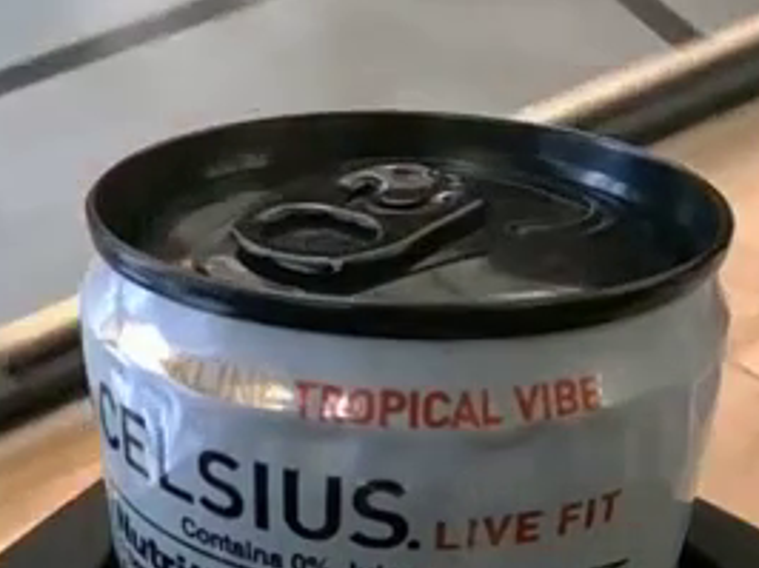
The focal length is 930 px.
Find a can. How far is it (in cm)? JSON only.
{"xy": [409, 321], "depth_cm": 5.9}
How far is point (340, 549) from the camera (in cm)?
6.4
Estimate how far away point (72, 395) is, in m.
0.333
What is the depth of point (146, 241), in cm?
7.9
